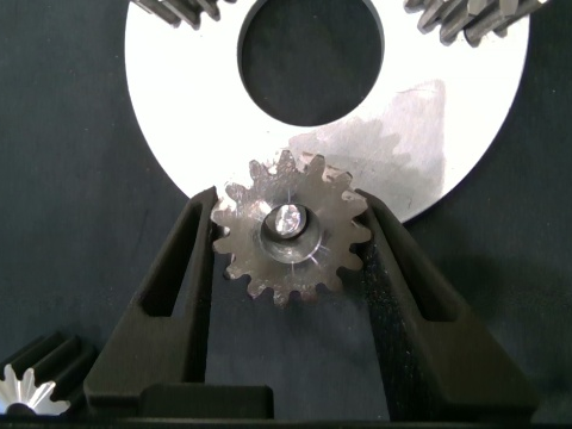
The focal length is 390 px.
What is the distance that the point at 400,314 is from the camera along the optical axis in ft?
0.272

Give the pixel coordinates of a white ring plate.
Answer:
(180,131)

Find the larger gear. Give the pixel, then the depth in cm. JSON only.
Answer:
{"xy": [290, 229], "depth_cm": 10.7}

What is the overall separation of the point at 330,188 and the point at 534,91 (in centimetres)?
9.2

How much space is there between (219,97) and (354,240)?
77 mm

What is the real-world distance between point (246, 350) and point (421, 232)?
8.8 cm

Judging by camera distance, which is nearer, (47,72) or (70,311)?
(47,72)

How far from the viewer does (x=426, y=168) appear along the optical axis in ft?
0.473

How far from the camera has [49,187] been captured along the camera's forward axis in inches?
6.42

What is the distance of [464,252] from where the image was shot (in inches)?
6.04

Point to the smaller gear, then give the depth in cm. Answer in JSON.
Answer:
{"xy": [19, 391], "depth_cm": 15.0}

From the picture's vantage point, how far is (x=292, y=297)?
0.533 ft

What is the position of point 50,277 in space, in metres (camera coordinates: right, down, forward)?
(-0.111, 0.029, 0.172)

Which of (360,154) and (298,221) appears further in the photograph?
(360,154)

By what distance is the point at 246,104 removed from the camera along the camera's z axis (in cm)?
14.4

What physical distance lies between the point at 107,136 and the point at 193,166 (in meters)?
0.042

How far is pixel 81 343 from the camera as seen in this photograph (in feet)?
0.579

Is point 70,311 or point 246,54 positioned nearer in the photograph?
point 246,54

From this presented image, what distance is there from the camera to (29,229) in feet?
0.551

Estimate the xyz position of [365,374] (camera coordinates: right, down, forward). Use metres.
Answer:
(0.033, 0.068, 0.166)
